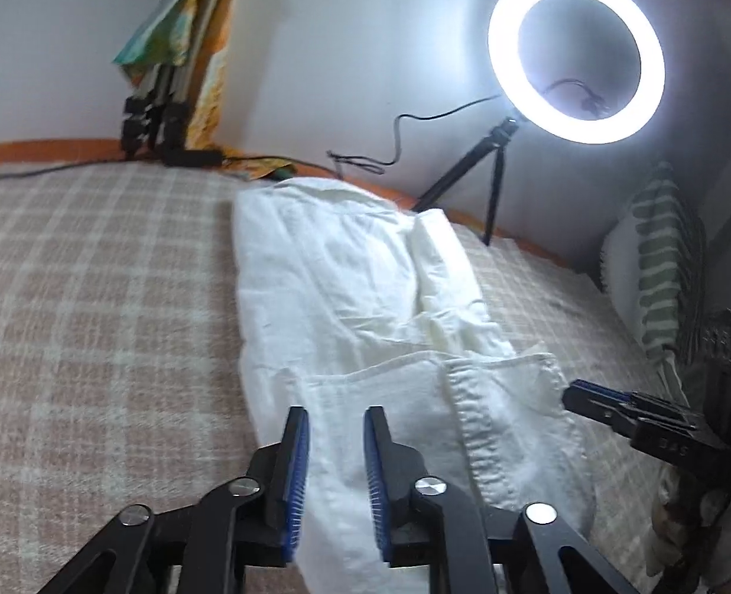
distance from camera to the white garment at (344, 298)? Say it as you would aloud.
Twenty-five centimetres

quick q: the spot at pixel (118, 456) farther from cam than the spot at pixel (59, 323)? Answer yes or no.
No

What is the Euclidean distance between the checked blanket at (48, 345) and the white garment at (344, 298)? Say it as you would aloud.
Twenty centimetres

Give me the range from the camera to the checked blanket at (48, 345). Say it as you would aloud.
Fifteen centimetres

Estimate depth: the spot at pixel (598, 445). Say it as you would aloud.
Thirty centimetres

Please determine how far apart the spot at pixel (497, 146) and the spot at pixel (306, 210) are. Say it as you would aloud.
Twenty-nine centimetres

Quick check: how far is the spot at pixel (598, 445) from the spot at pixel (59, 323)? Say it as you would aloud.
Forty-eight centimetres

